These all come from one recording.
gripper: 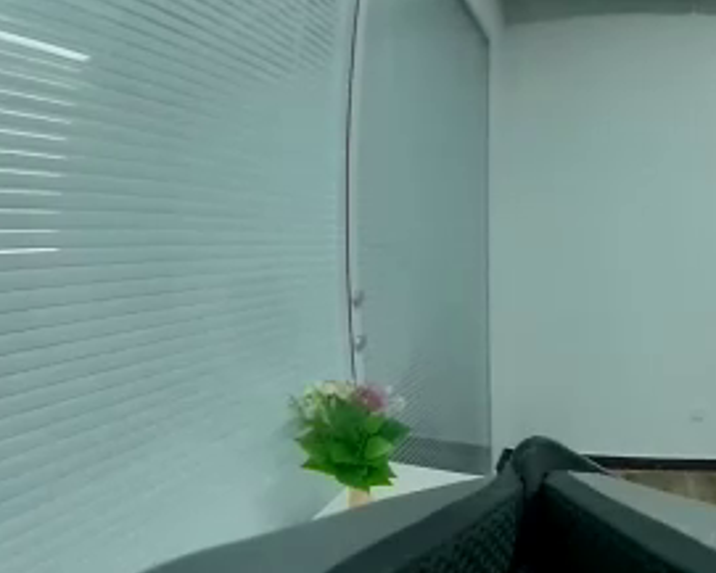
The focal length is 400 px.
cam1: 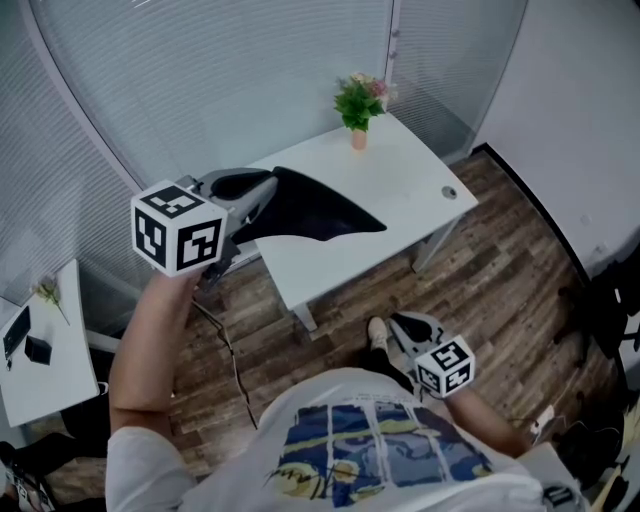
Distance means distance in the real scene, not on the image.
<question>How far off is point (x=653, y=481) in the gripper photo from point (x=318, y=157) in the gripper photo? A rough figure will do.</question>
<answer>Approx. 8 feet</answer>
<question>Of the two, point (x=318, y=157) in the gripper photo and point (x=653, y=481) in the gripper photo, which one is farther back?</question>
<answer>Point (x=653, y=481) in the gripper photo</answer>
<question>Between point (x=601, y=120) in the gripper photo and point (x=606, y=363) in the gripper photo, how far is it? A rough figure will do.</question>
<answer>Approx. 4 feet</answer>
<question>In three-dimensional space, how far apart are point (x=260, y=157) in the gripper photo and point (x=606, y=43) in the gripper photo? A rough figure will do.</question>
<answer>Approx. 7 feet</answer>
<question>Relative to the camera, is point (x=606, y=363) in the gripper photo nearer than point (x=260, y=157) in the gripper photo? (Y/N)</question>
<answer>N</answer>
